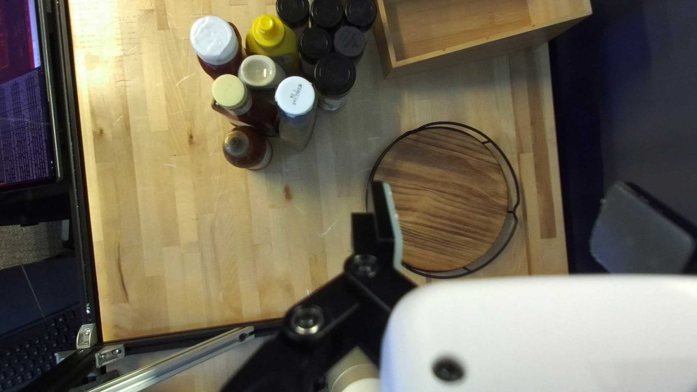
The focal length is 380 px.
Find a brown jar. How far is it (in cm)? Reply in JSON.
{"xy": [250, 112], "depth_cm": 44.8}
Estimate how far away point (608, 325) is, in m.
0.070
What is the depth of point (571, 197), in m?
0.843
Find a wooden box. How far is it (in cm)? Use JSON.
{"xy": [434, 33], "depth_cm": 62.4}
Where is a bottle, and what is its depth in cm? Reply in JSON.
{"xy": [214, 34], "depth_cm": 45.6}
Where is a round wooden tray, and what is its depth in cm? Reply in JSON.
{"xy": [439, 166], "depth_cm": 60.7}
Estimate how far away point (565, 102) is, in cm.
83.6
